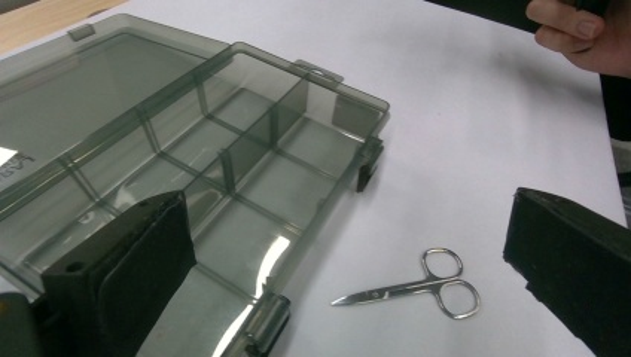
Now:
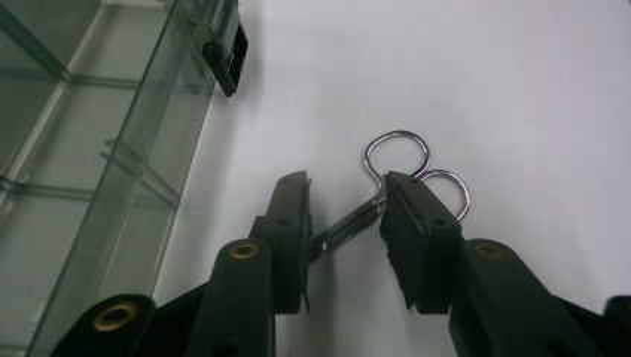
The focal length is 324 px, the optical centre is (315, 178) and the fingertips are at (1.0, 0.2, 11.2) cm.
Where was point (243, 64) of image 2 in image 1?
[370, 178]
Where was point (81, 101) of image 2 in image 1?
[277, 164]
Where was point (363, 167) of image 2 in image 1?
[421, 262]
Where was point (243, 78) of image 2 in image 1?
[368, 185]
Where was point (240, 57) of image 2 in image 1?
[371, 174]
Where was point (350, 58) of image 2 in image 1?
[431, 196]
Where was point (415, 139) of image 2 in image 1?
[456, 257]
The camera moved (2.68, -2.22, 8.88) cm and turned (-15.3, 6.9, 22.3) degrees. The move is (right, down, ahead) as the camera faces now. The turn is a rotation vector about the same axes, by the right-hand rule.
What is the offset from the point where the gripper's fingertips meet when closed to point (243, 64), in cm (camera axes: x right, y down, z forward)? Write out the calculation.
Match in image 1: (370, 178)
Lens distortion: small
Without the rotation = (370, 178) rotated by (15.3, -6.9, -22.3) degrees = (311, 78)
Parallax in x = 311 - 243 = 68 px
Pixels from centre = 311 - 315 = -4 px
Depth = (focal length * move right - pixels from centre * move ahead) / parallax = (324 * 2.68 - (-4) * 8.88) / 68 = (868.32 - (-35.52)) / 68 = 903.84 / 68 = 13.3 cm
Right of the camera = (x - centre x) * depth / focal length = (243 - 315) * 13.3 / 324 = -3.0 cm
Down from the camera = (y - centre y) * depth / focal length = (64 - 178) * 13.3 / 324 = -4.7 cm
Offset = (right, down, depth) - fingertips = (-3.0, -4.7, 13.3) - (1.0, 0.2, 11.2) = (-4.0, -4.9, 2.1) cm
Between the fingers? no
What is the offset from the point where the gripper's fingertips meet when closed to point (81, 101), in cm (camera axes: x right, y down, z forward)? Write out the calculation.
Match in image 1: (277, 164)
Lens distortion: small
Without the rotation = (277, 164) rotated by (15.3, -6.9, -22.3) degrees = (215, 100)
Parallax in x = 215 - 81 = 134 px
Pixels from centre = 215 - 315 = -100 px
Depth = (focal length * move right - pixels from centre * move ahead) / parallax = (324 * 2.68 - (-100) * 8.88) / 134 = (868.32 - (-888)) / 134 = 1756.32 / 134 = 13.1 cm
Right of the camera: about -9.6 cm
Down from the camera: about -3.2 cm
Offset = (right, down, depth) - fingertips = (-9.6, -3.2, 13.1) - (1.0, 0.2, 11.2) = (-10.6, -3.4, 1.9) cm
Between the fingers? no
